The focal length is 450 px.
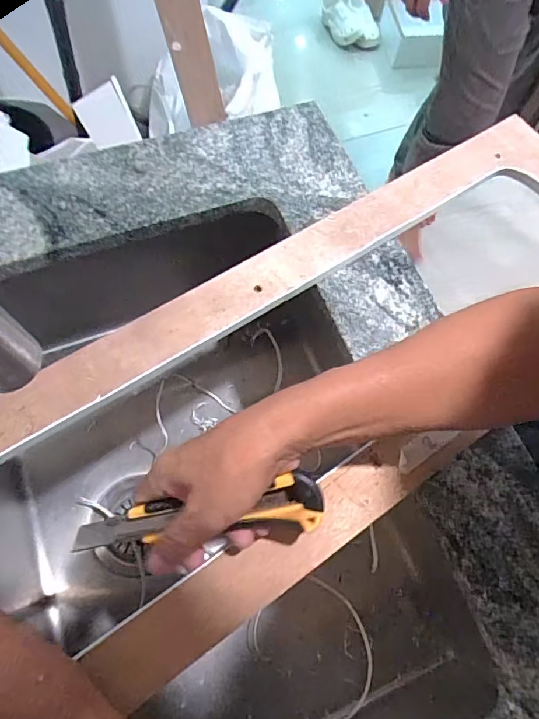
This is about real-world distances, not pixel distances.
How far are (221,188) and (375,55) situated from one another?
1.810 metres

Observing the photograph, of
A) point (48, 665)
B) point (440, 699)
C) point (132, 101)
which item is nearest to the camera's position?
point (48, 665)

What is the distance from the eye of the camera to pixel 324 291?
0.432 metres

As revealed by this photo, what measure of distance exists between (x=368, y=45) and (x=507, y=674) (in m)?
2.162

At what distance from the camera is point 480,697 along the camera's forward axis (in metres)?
0.480

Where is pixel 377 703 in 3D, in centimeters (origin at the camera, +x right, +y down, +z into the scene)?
(11.4, 36.5, 48.2)

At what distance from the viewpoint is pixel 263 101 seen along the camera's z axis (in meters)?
1.095

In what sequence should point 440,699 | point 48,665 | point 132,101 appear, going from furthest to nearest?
point 132,101, point 440,699, point 48,665

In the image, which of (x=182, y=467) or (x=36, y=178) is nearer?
(x=182, y=467)

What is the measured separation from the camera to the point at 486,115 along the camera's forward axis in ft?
3.426

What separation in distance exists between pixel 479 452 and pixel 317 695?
0.329 m

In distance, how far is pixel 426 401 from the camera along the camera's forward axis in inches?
11.74

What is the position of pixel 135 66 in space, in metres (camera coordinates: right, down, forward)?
(-0.348, -0.761, 1.182)

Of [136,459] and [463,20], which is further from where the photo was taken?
[463,20]

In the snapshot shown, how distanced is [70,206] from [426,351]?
36.5cm

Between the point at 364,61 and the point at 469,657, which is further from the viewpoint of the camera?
the point at 364,61

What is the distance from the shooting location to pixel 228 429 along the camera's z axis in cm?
29.2

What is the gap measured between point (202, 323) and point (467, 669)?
47.0cm

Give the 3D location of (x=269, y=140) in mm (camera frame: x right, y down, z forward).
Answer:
(0, -238, 494)

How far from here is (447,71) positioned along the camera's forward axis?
102.8cm

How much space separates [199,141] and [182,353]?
0.254 metres

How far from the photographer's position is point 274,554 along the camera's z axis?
1.084ft

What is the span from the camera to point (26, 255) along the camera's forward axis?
42.4 cm
